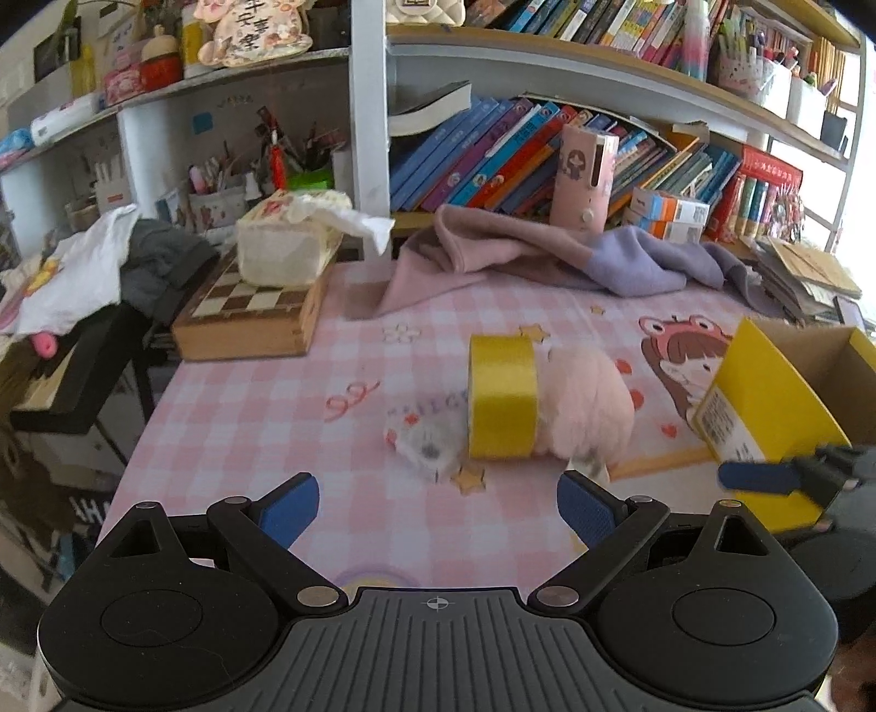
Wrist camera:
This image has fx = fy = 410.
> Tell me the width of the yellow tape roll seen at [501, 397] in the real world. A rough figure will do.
4 cm
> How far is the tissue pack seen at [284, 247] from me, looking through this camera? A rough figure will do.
36 cm
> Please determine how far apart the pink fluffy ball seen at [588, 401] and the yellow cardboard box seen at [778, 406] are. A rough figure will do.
16 cm
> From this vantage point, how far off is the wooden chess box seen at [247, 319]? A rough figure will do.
36 cm
